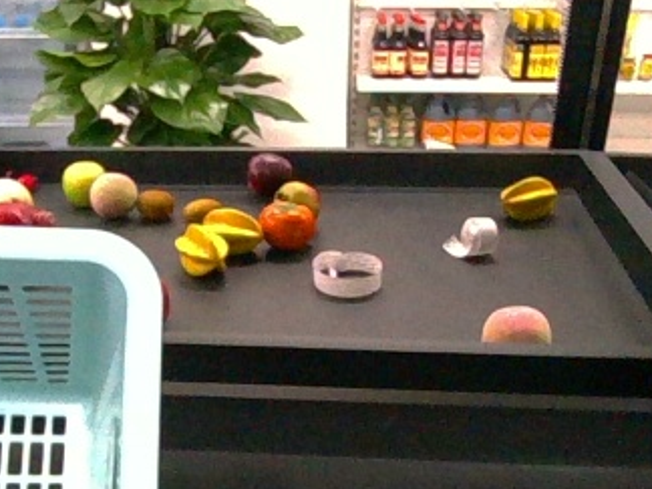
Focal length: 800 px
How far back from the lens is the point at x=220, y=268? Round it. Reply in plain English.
The photo places the point at x=220, y=268 at a depth of 118 cm.
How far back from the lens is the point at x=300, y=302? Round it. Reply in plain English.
The photo places the point at x=300, y=302 at a depth of 109 cm.
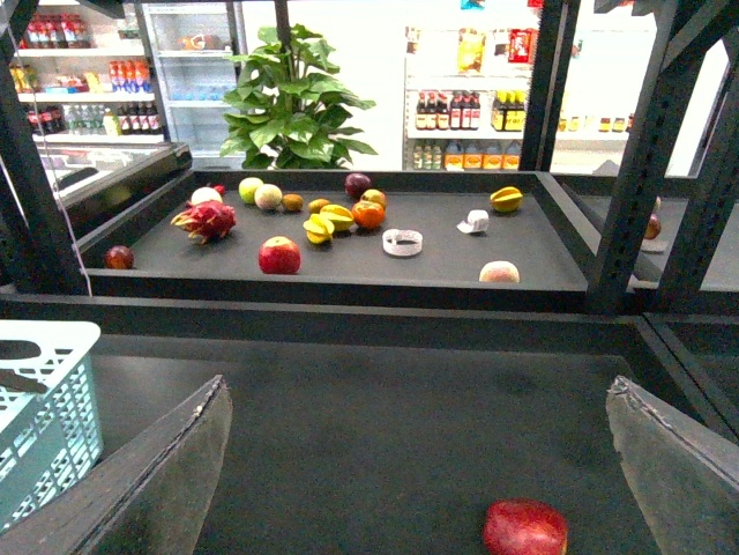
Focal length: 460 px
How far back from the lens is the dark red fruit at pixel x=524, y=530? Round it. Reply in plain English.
The photo places the dark red fruit at pixel x=524, y=530 at a depth of 47 cm.
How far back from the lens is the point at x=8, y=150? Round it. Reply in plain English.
The photo places the point at x=8, y=150 at a depth of 78 cm.
